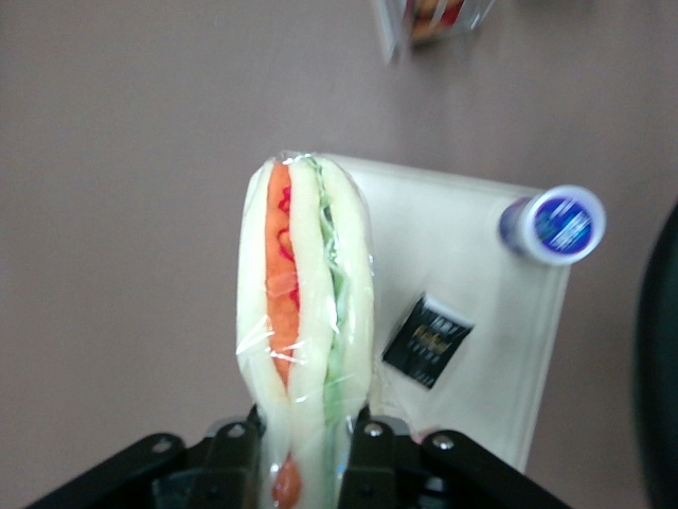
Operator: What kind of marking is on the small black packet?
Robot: Light-coloured printed lettering
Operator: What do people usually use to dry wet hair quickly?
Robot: A hair dryer
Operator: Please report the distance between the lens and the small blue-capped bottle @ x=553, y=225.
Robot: It's 0.296 m away.
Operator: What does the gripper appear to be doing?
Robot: Holding or moving a wrapped sandwich
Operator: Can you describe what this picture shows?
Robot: A black gripper is at a sandwich in clear plastic wrap, above a white tray with a small black packet and a small container with a blue and white top, all on a plain greyish-brown surface.
